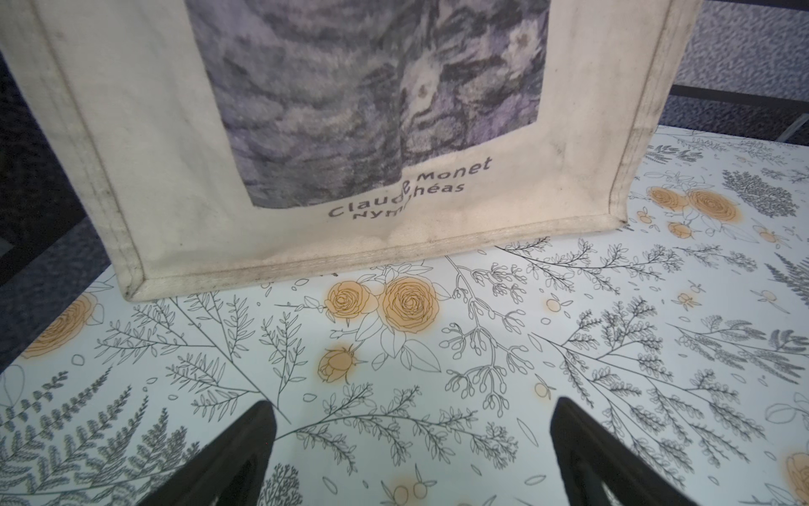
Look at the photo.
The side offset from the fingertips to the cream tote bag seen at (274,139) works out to 4.8 centimeters left.
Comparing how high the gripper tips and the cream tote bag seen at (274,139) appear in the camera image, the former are lower.
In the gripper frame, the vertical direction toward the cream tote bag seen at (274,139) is up.
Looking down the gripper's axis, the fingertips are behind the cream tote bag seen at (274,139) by 4.5 centimeters.
